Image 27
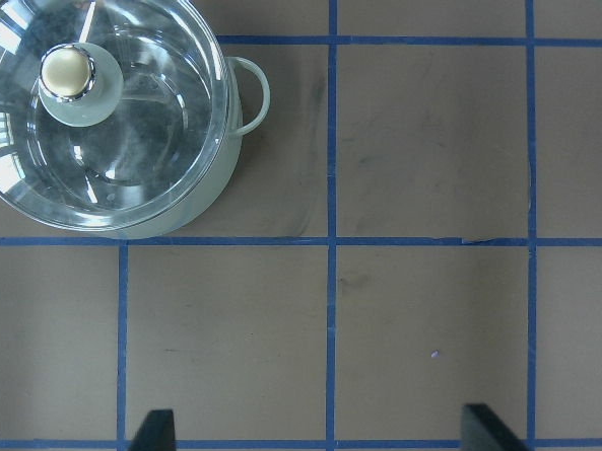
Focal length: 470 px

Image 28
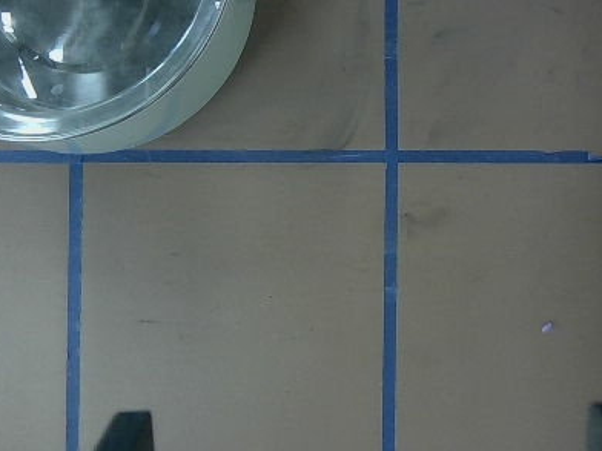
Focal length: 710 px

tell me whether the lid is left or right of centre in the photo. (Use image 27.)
left
